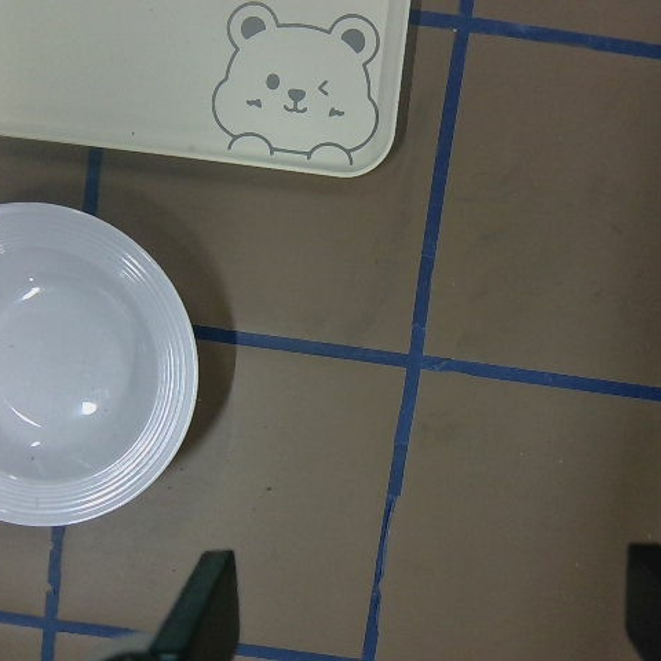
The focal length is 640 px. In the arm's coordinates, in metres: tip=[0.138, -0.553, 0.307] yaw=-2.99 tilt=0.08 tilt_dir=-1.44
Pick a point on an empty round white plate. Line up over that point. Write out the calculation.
Empty round white plate: pixel (54, 361)
Going straight down, the gripper lands at: (397, 395)
Gap right in the picture ≈ -0.247 m
Gap up in the picture ≈ 0.031 m
Picture right, in the arm's axes = (cos(yaw), sin(yaw)) = (cos(-2.99), sin(-2.99)) = (-0.989, -0.151)
Picture up, in the arm's axes = (-sin(yaw), cos(yaw)) = (0.151, -0.989)
Move = gap right × picture right + gap up × picture up = -0.247 × (-0.989, -0.151) + 0.031 × (0.151, -0.989) = (0.249, 0.007) m
Target = tip + move = (0.138, -0.553) + (0.249, 0.007) = (0.387, -0.546) m
Distance to move = √(0.249² + 0.007²) = 0.249 m
Lined up to begin with (within 0.02 m)? 0.249 ≥ 0.02, so no
